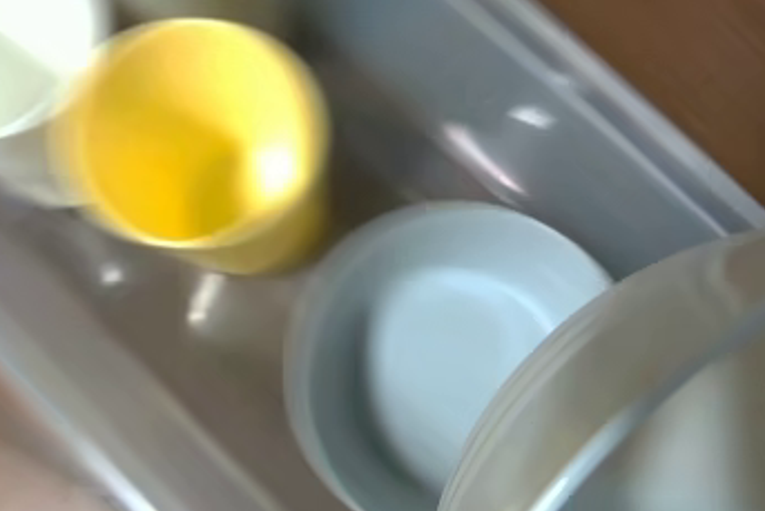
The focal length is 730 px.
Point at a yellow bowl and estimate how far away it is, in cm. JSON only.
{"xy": [190, 123], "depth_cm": 26.8}
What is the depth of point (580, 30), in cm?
33.3
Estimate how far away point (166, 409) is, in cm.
29.0
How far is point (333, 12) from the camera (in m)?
0.310
